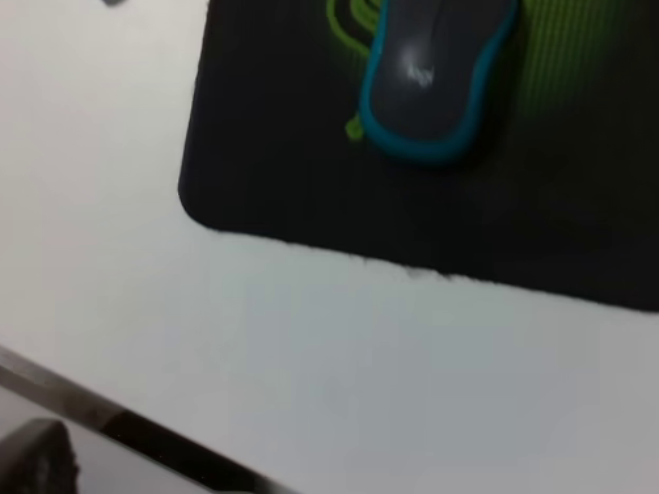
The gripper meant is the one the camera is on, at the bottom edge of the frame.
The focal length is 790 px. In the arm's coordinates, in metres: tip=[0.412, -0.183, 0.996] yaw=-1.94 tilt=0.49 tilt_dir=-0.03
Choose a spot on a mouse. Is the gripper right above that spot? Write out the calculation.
Mouse: at (438, 55)
Going straight down, the gripper lands at: (450, 373)
Error right in the picture ≈ -0.002 m
Error up in the picture ≈ 0.138 m
Picture right, in the arm's axes = (cos(yaw), sin(yaw)) = (cos(-1.94), sin(-1.94)) = (-0.361, -0.933)
Picture up, in the arm's axes = (-sin(yaw), cos(yaw)) = (0.933, -0.361)
Move = error right × picture right + error up × picture up = -0.002 × (-0.361, -0.933) + 0.138 × (0.933, -0.361) = (0.129, -0.048) m
Goal = tip + move = (0.412, -0.183) + (0.129, -0.048) = (0.541, -0.231) m
Distance to move = √(0.129² + (-0.048)²) = 0.138 m
Lined up (within 0.02 m)? 0.138 ≥ 0.02, so no
